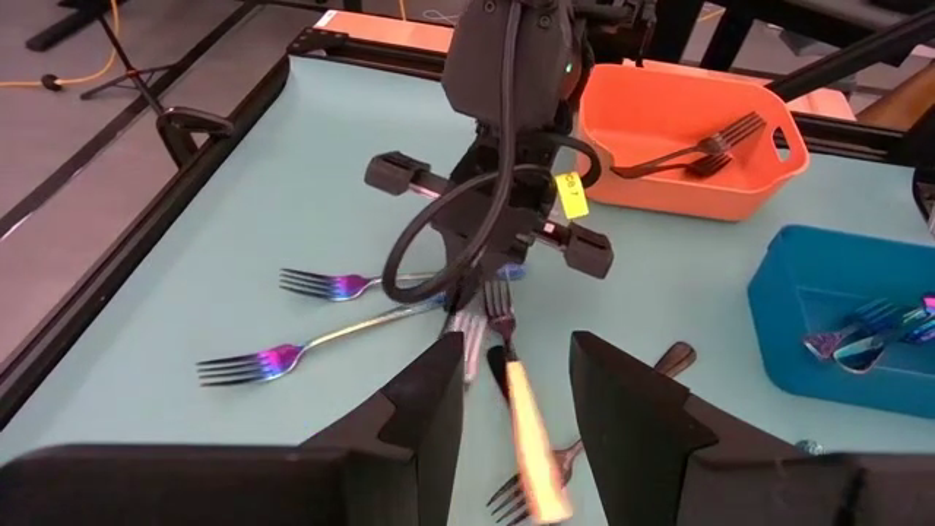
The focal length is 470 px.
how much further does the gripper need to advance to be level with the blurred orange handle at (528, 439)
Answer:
Approximately 16.0 cm
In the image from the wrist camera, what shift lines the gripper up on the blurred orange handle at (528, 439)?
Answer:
2.7 cm to the right; 15.9 cm down
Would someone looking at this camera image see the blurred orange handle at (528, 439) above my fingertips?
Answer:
No
